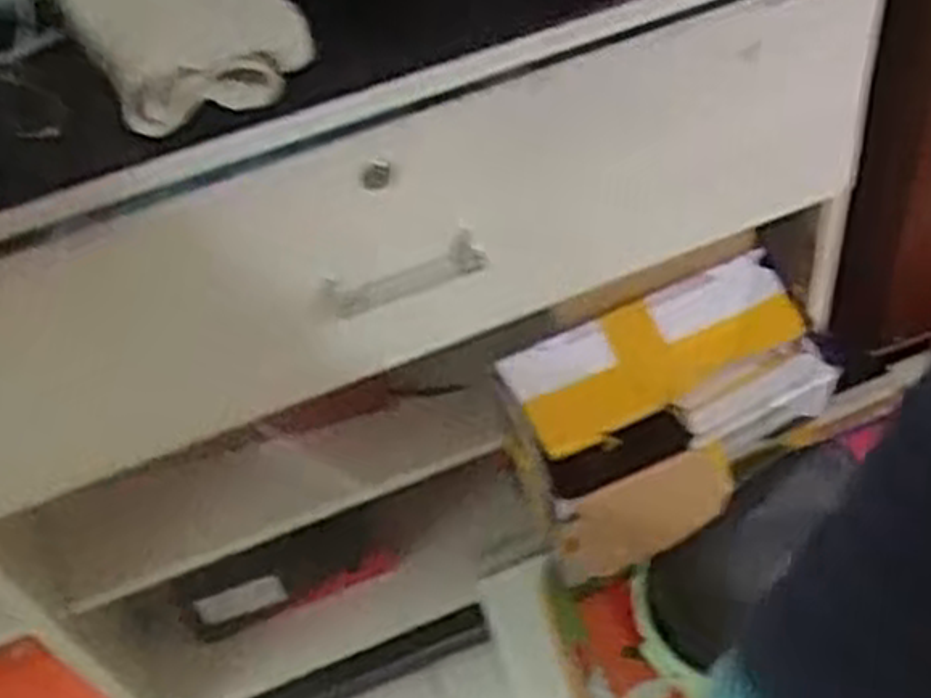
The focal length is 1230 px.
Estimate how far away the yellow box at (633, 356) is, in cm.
97.9
